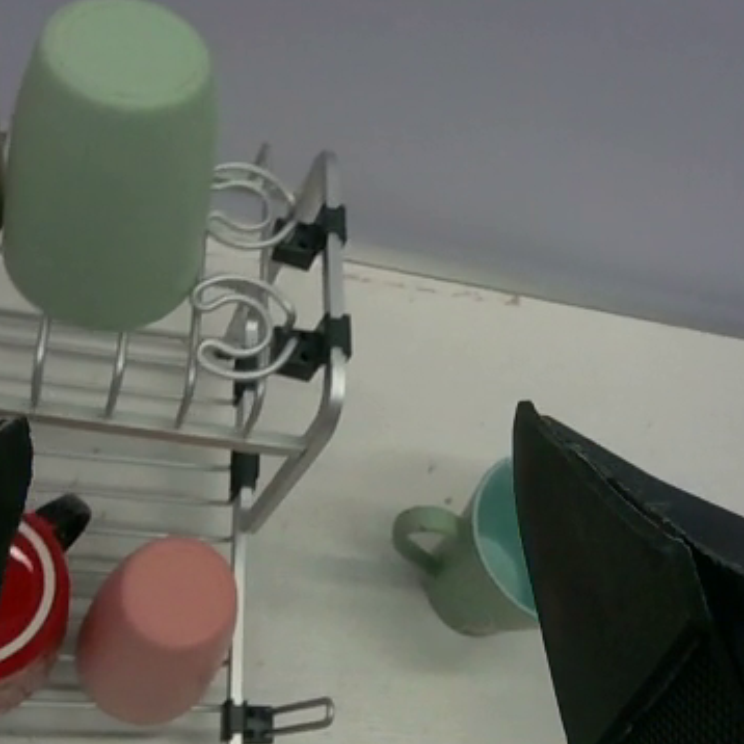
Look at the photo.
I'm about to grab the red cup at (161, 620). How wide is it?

2.5 inches

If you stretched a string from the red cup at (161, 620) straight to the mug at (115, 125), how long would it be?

8.4 inches

